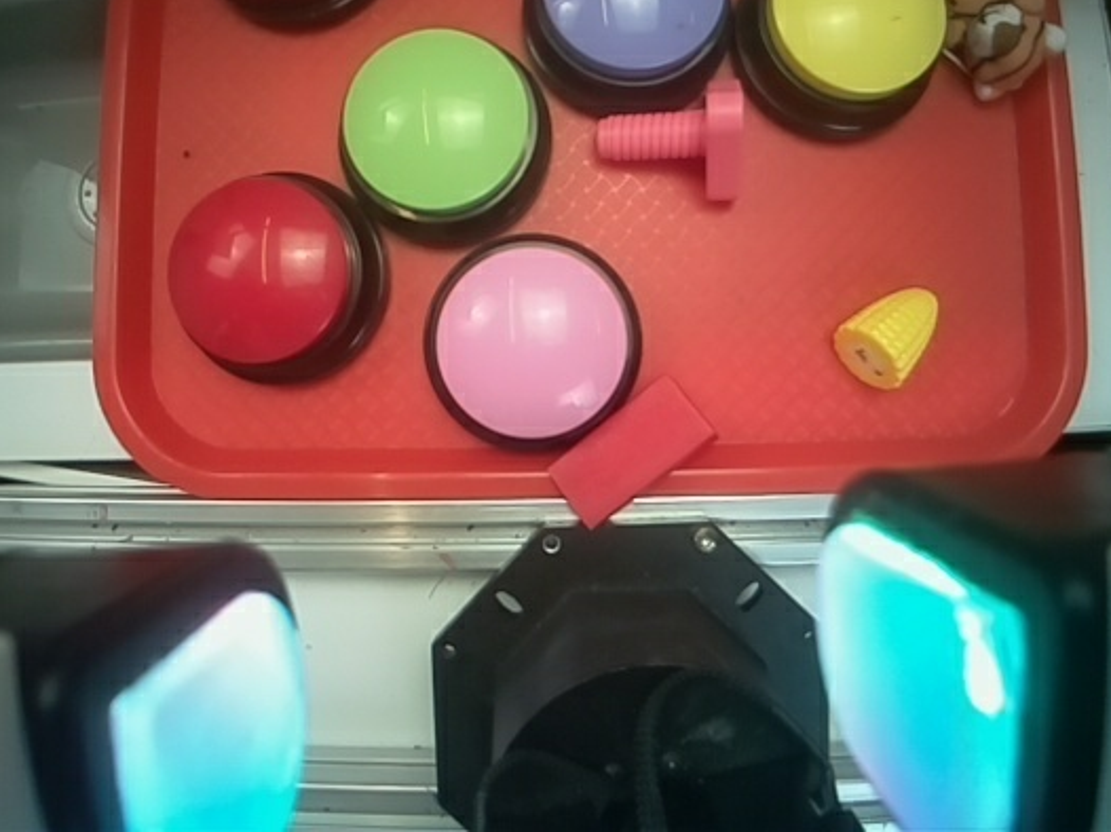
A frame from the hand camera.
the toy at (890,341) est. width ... 3.0cm
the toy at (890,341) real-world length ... 4.6cm
